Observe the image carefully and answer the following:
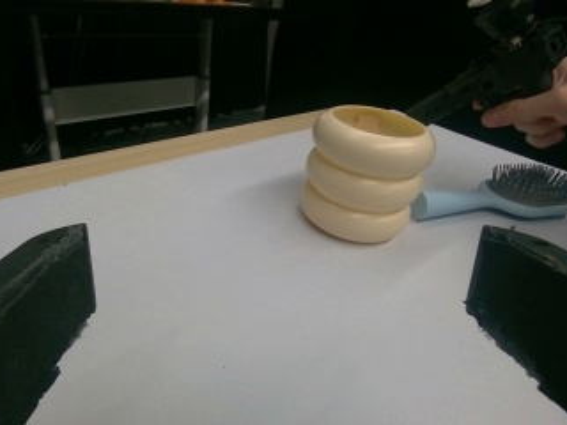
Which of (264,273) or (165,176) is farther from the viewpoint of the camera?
(165,176)

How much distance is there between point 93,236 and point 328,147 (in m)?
0.204

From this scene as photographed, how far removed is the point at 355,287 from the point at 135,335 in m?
0.164

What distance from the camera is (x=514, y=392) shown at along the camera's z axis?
0.247 metres

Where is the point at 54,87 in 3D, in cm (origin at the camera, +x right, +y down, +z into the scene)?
(-92.2, -50.4, 145.8)

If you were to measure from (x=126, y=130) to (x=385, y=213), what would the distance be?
202.8cm

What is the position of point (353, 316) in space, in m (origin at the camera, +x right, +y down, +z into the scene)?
(0.048, 0.073, 0.276)

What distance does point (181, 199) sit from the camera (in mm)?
366

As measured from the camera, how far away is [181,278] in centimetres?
27.5

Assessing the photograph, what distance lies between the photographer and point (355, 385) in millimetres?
229

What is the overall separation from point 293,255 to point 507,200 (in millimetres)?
259

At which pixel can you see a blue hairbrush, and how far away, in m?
(502,192), 0.444 m

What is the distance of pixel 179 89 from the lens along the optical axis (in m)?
1.804

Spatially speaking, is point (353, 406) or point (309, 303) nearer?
point (353, 406)

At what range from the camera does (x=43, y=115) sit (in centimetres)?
138.7

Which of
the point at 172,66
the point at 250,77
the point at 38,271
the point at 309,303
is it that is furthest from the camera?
the point at 250,77

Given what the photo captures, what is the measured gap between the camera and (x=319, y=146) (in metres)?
0.325

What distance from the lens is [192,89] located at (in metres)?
1.851
